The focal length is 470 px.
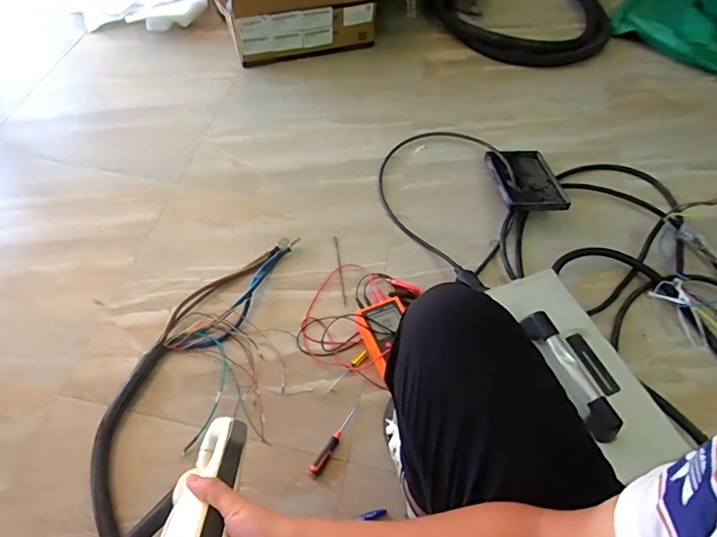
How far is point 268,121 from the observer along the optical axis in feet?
5.026

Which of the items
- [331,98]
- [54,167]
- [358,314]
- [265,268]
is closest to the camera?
[358,314]

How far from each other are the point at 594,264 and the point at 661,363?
10.48 inches

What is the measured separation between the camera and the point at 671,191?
1385 mm

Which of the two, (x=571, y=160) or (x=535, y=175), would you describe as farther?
(x=571, y=160)

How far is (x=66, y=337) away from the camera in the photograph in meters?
1.017

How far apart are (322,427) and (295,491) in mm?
130

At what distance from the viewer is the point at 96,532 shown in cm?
82.4

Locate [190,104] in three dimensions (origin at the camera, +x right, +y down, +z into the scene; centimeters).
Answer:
(-56.2, -54.6, 154.6)

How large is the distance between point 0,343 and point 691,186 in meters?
1.833

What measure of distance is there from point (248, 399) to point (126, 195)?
70.4 centimetres

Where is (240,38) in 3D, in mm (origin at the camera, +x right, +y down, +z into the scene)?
(-392, -763, 1543)

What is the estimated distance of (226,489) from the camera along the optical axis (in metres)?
0.456

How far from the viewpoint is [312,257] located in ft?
3.880

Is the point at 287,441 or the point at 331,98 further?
the point at 331,98

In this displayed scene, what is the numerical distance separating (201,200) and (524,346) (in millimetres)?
963

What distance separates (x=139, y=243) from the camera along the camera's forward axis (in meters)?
1.173

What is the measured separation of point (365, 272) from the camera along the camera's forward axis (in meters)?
1.157

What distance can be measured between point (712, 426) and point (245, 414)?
3.128 feet

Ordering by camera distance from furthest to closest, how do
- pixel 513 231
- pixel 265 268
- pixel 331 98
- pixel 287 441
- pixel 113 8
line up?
pixel 113 8
pixel 331 98
pixel 513 231
pixel 265 268
pixel 287 441

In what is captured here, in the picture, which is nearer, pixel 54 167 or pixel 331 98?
pixel 54 167

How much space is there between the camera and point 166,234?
1.190 metres

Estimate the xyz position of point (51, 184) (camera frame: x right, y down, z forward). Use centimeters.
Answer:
(-89.3, -24.3, 133.2)
